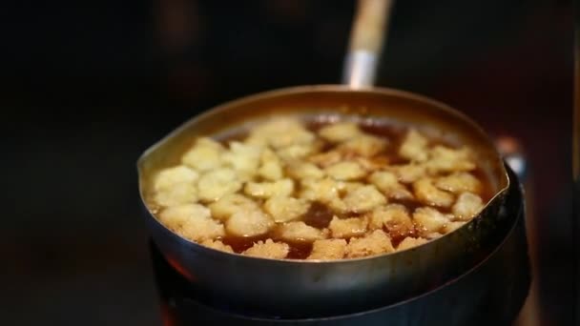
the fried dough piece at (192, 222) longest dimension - 1.2 in
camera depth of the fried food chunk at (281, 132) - 22.7 in
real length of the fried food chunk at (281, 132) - 1.3 in
